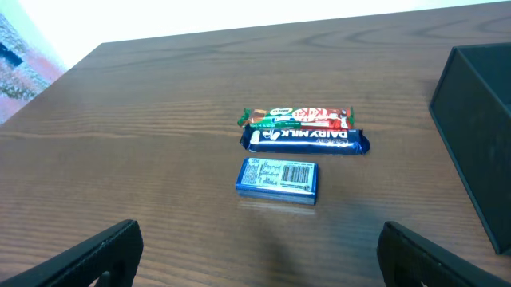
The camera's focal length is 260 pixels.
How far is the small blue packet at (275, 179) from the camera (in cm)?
25.0
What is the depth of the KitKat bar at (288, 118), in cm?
31.5
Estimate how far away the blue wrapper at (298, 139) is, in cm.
28.6
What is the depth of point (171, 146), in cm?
33.9
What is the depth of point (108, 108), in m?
0.430
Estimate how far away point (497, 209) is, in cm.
19.9
